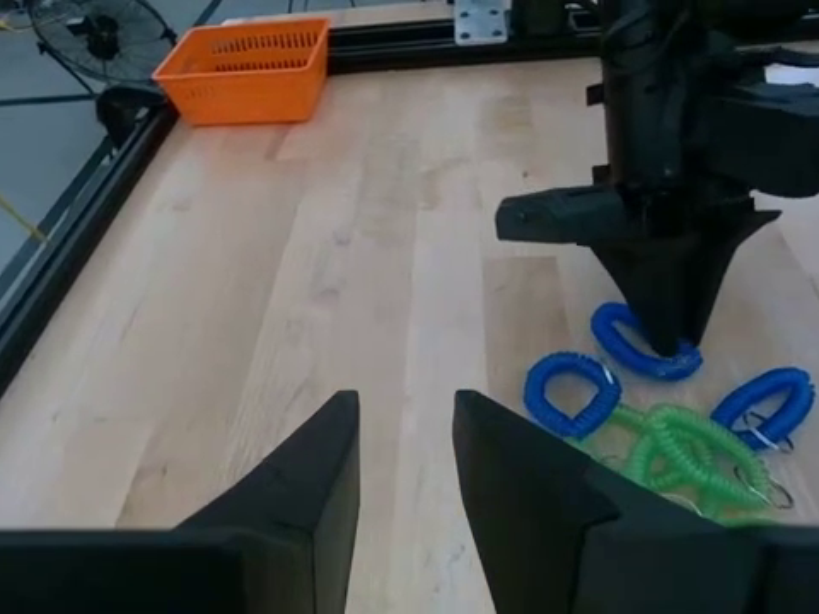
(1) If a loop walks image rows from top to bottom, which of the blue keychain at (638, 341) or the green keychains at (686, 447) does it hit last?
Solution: The green keychains.
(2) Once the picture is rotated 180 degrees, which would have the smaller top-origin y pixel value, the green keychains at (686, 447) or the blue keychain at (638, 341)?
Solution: The green keychains.
